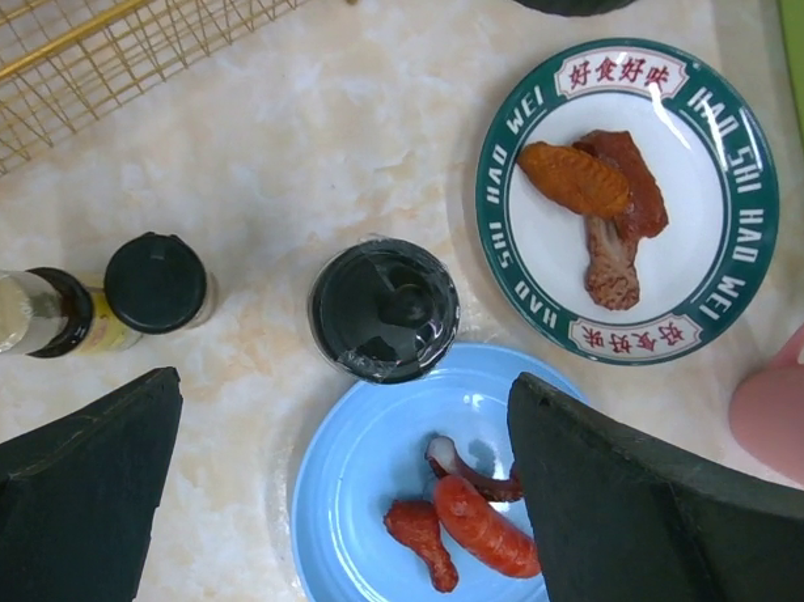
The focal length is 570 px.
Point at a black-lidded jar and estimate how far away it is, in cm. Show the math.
Location: (160, 287)
Edge pixels: (127, 242), (185, 328)
Apparent span = sqrt((185 - 127)^2 + (328 - 242)^2) = 104 px
True span ≈ 4.2 cm
Depth = focal length * true span / apparent span = 570 * 4.2 / 104 = 23.0 cm
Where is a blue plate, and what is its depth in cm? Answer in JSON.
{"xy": [364, 576], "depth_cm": 33.6}
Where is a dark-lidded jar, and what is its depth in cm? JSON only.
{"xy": [33, 313], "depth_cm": 18.1}
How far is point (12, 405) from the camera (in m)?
0.320
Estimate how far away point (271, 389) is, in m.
0.338
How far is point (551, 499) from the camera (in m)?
0.116
